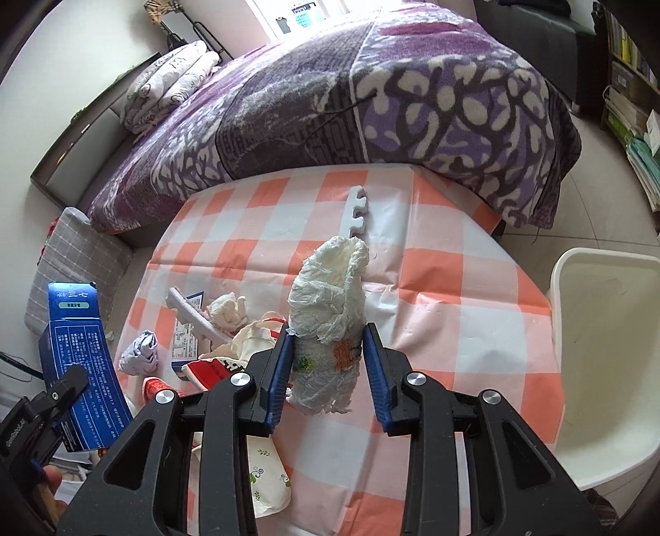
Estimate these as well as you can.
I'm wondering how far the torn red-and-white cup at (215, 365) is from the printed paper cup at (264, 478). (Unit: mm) 102 mm or so.
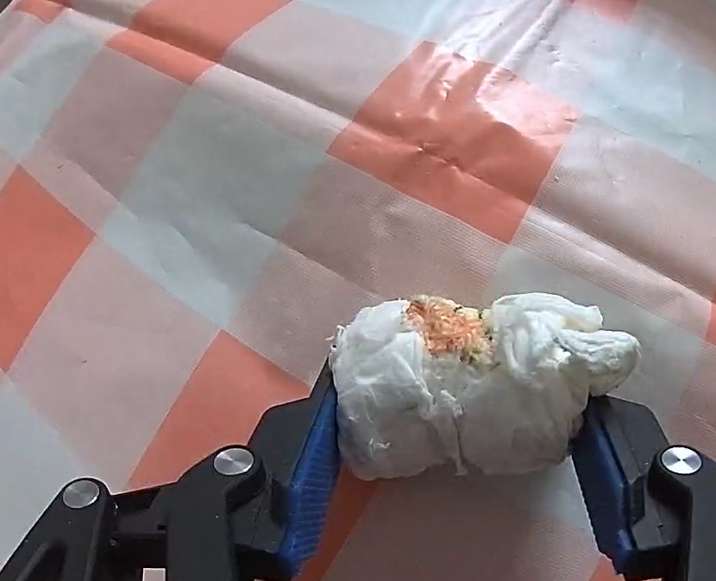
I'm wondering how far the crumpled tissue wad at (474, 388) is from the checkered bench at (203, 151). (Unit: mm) 109 mm or so.
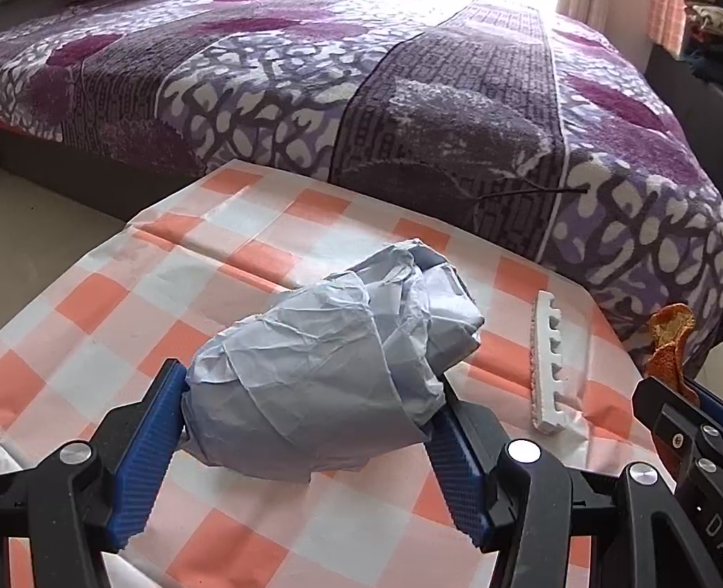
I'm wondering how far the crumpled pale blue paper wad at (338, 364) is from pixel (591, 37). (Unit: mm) 1470 mm or so.
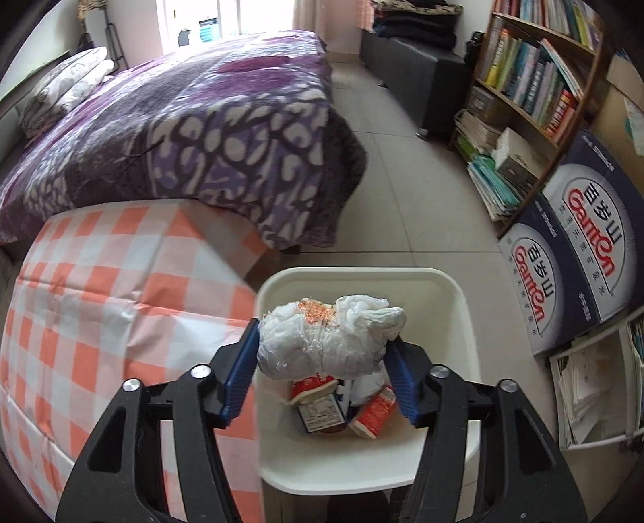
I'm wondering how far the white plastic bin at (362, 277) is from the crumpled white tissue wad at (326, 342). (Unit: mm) 178 mm or so.
